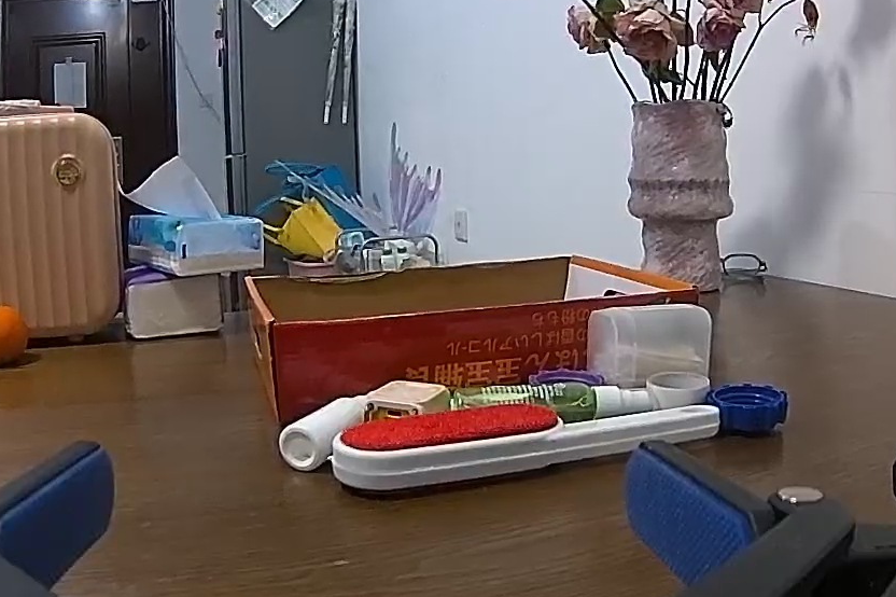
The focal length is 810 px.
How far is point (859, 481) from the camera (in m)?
0.37
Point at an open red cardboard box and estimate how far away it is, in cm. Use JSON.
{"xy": [431, 357], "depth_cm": 54.5}
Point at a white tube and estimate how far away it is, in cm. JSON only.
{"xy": [318, 438], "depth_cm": 44.3}
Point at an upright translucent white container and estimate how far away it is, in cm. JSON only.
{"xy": [652, 343], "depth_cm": 52.9}
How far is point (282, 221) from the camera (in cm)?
323.6
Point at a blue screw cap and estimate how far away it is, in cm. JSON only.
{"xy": [751, 411], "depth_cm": 44.8}
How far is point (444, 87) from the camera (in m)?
2.43
